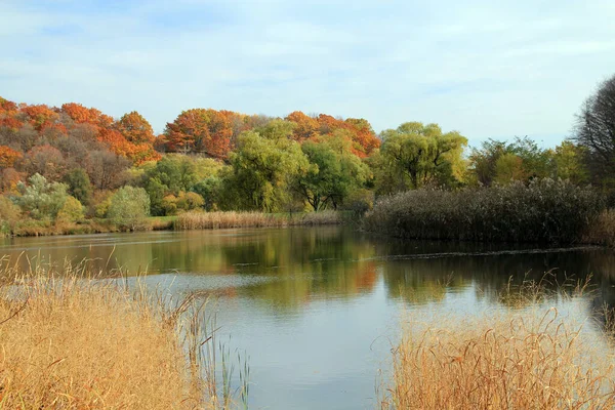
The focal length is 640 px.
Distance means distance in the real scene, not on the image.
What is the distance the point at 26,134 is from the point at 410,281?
50213mm

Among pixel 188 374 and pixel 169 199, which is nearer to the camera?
pixel 188 374

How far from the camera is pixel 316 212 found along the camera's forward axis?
148ft

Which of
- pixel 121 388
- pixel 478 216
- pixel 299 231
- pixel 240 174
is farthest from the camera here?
pixel 240 174

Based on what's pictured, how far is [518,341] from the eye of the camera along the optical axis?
619 cm

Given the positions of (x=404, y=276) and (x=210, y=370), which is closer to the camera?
(x=210, y=370)

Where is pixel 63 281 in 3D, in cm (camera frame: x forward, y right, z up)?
(832, -317, -99)

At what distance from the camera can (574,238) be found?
68.0ft

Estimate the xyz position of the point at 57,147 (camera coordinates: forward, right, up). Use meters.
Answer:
(55.94, -21.73, 5.04)

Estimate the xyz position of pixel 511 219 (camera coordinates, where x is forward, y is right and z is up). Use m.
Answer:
(21.84, 6.95, -0.51)

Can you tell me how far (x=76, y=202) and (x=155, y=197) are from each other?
657 cm

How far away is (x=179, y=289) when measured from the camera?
46.5ft

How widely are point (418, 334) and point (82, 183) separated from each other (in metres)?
46.8

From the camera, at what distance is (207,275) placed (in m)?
17.2

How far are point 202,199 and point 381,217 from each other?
2089cm

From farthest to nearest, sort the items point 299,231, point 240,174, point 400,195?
point 240,174 > point 299,231 > point 400,195

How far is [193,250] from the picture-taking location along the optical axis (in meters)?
25.4

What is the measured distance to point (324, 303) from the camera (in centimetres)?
1215

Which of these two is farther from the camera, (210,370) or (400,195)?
(400,195)

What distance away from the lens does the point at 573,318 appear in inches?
297

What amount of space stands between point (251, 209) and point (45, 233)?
557 inches

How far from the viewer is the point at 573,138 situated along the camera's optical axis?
31.2 m

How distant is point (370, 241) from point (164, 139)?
4634 centimetres
